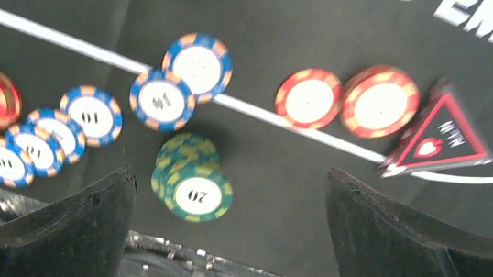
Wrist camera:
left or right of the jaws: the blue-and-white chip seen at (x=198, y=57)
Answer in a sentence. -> With the gripper as reference, the blue-and-white chip seen at (x=198, y=57) sits to the left.
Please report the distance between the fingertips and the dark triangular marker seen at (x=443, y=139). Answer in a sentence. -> From the end effector fingertips to the dark triangular marker seen at (x=443, y=139) it is 6.1 inches.
